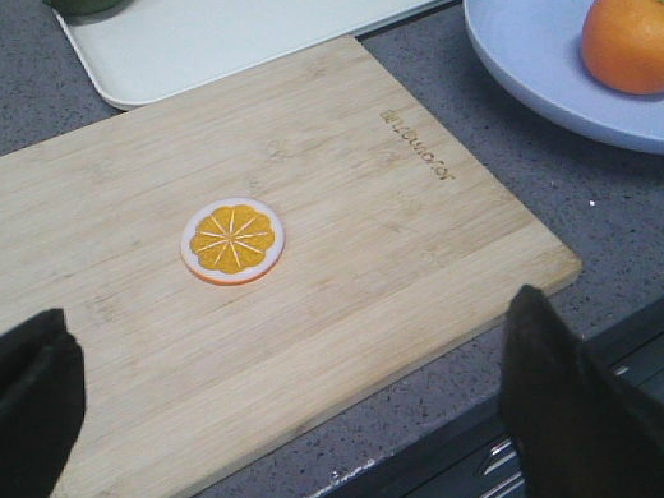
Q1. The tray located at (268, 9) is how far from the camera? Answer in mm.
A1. 499

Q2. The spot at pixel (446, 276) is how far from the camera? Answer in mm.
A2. 337

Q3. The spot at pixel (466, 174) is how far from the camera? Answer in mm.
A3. 377

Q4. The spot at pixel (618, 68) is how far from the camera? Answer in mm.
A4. 421

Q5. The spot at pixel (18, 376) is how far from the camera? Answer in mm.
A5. 84

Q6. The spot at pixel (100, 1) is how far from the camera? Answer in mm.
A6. 473

